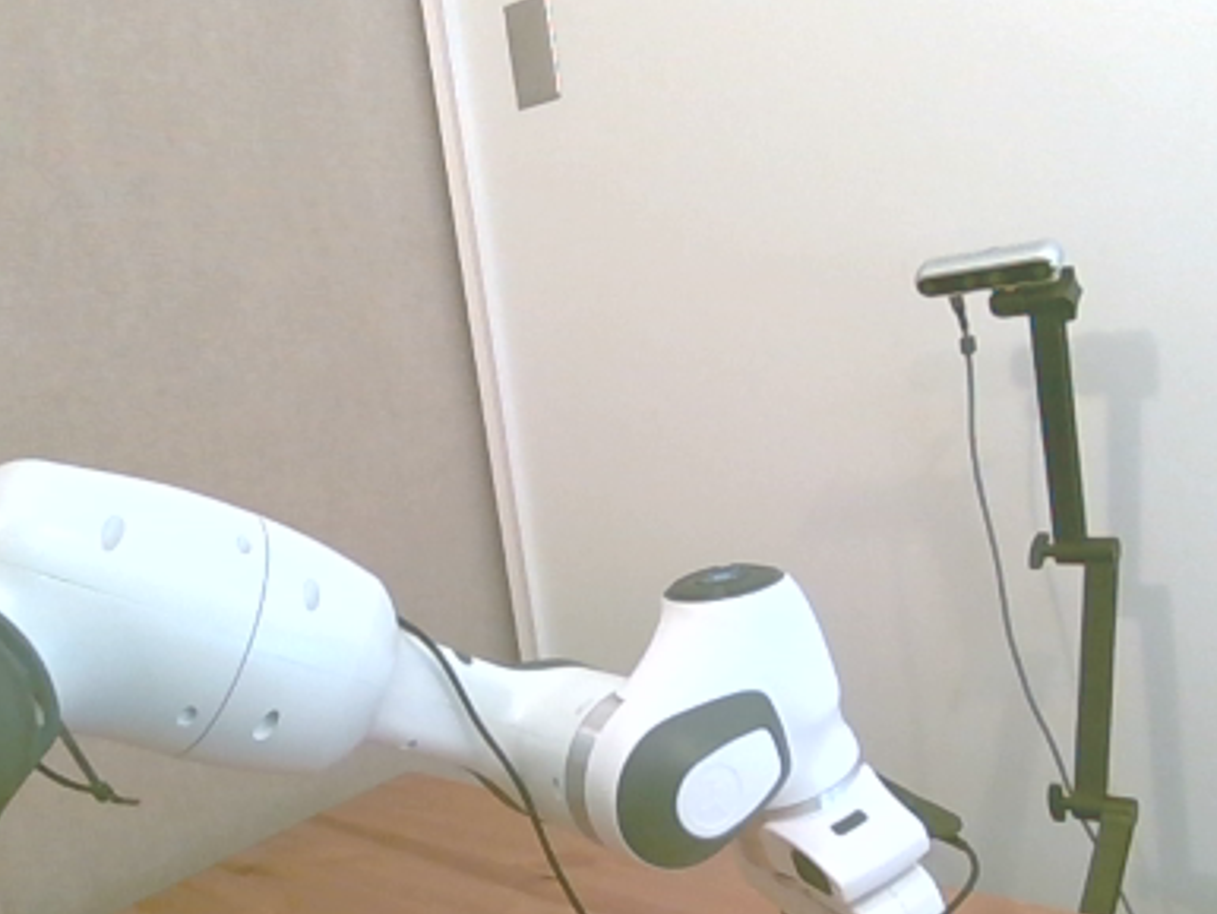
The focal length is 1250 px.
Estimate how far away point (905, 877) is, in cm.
68.7
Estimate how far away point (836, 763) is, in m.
0.70
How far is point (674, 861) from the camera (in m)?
0.65
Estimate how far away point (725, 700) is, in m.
0.65
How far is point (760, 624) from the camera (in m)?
0.67
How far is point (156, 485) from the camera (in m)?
0.50
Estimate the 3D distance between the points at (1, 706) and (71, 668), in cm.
5.2
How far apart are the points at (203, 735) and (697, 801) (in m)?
0.25
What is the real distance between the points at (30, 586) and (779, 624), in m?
0.37
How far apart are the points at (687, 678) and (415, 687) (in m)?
0.14
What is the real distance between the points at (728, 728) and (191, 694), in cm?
27.2
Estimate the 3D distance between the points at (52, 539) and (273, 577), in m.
0.08
